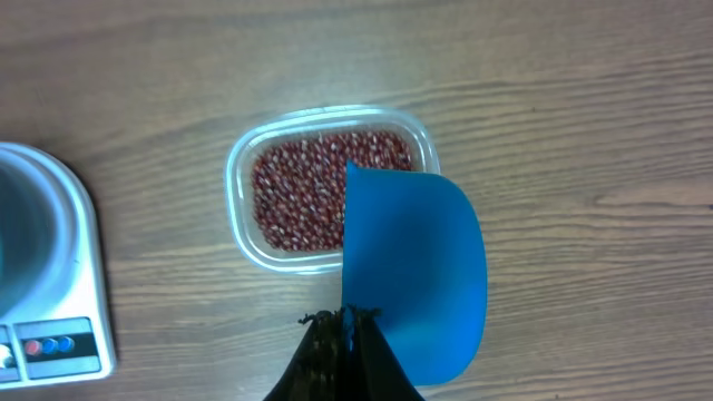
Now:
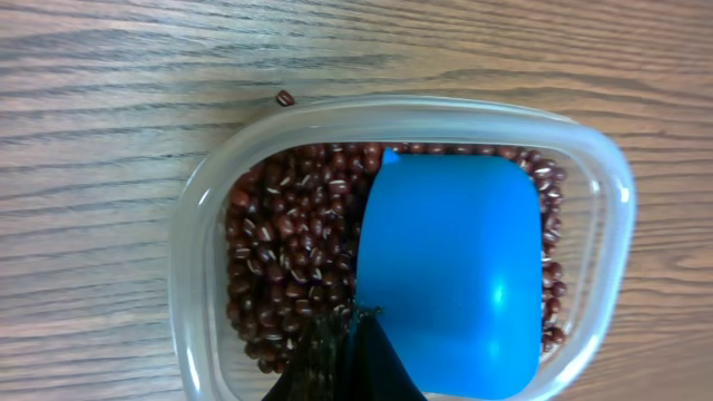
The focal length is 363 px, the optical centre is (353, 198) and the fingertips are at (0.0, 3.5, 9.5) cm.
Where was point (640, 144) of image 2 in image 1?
[518, 119]
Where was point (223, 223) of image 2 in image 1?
[248, 178]
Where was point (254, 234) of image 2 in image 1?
[263, 183]
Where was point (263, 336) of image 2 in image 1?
[271, 228]
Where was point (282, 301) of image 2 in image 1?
[276, 209]
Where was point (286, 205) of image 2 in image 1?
[276, 169]
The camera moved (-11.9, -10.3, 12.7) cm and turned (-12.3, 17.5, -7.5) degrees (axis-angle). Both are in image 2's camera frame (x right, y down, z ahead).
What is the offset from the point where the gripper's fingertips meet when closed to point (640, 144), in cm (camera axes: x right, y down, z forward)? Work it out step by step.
Same point in image 1: (518, 119)
Lens distortion: small
Corrected for the turn = (518, 119) rotated by (12.3, -17.5, 7.5) degrees = (417, 58)
Disparity in x = 417 - 640 = -223 px
Pixels from centre = 417 - 353 = 64 px
Depth = (focal length * move right - pixels from centre * move ahead) / disparity = (363 * (-11.9) - 64 * 12.7) / (-223) = (-4319.7 - 812.8) / (-223) = -5132.5 / (-223) = 23.0 cm
Right of the camera: about 18.4 cm
Down from the camera: about -3.5 cm
From the fingertips = (right, down, depth) - fingertips = (18.4, -3.5, 23.0) - (0.0, 3.5, 9.5) = (18.4, -7.0, 13.5) cm
Between the fingers? no
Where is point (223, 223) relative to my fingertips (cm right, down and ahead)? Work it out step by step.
Same point in image 1: (248, 178)
Lens distortion: small
Corrected for the turn = (248, 178) rotated by (12.3, -17.5, 7.5) degrees = (113, 63)
Disparity in y = 63 - 223 = -160 px
Pixels from centre = 63 - 198 = -135 px
Depth = (focal length * move down - pixels from centre * move ahead) / disparity = (363 * (-10.3) - (-135) * 12.7) / (-160) = (-3738.9 - (-1714.5)) / (-160) = -2024.4 / (-160) = 12.7 cm
Right of the camera = (x - centre x) * depth / focal length = (223 - 353) * 12.7 / 363 = -4.5 cm
Down from the camera = (y - centre y) * depth / focal length = (223 - 198) * 12.7 / 363 = 0.9 cm
From the fingertips = (right, down, depth) - fingertips = (-4.5, 0.9, 12.7) - (0.0, 3.5, 9.5) = (-4.5, -2.6, 3.2) cm
Between the fingers? no
